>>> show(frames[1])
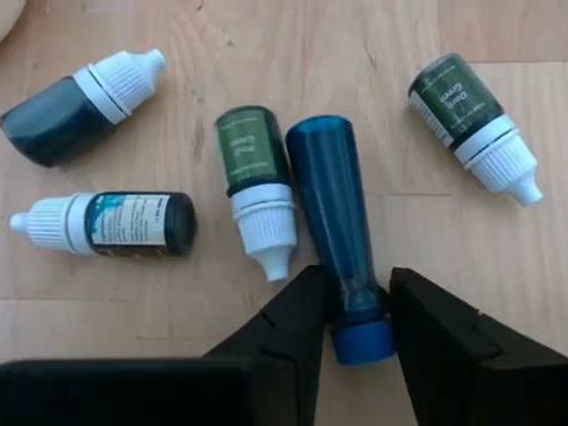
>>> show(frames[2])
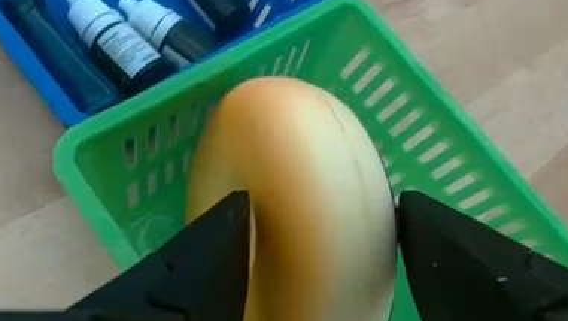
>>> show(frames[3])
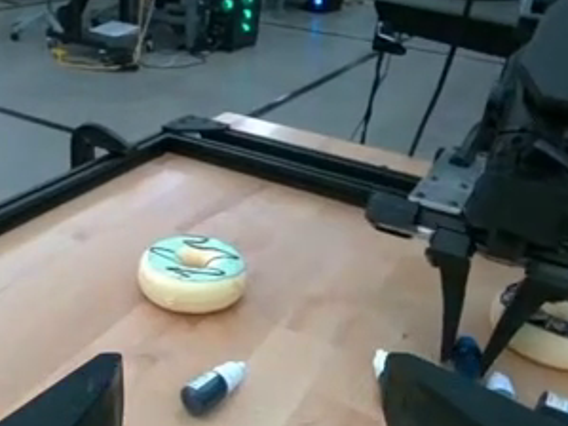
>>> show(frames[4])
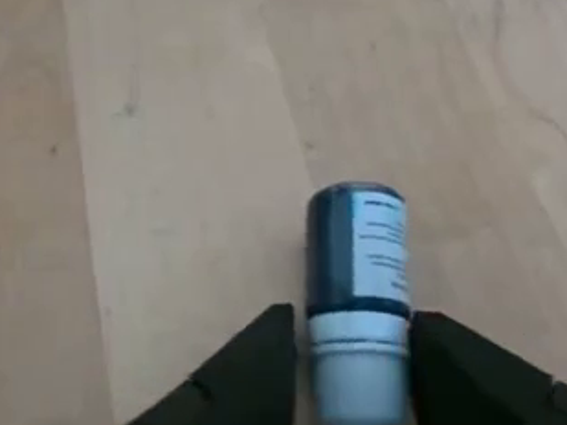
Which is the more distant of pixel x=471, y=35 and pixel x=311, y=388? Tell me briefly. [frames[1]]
Of pixel x=471, y=35 and pixel x=311, y=388, the more distant from the viewpoint is pixel x=471, y=35.
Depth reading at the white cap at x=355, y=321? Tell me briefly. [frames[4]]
The white cap at x=355, y=321 sits 0.096 meters from the camera.
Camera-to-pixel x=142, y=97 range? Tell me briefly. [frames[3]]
In camera coordinates, pixel x=142, y=97 has a depth of 3.519 meters.
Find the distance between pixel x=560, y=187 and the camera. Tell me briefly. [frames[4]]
The distance between the lens and pixel x=560, y=187 is 0.126 meters.
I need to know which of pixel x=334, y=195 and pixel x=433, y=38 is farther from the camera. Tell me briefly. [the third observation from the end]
Of pixel x=334, y=195 and pixel x=433, y=38, the more remote from the camera is pixel x=433, y=38.
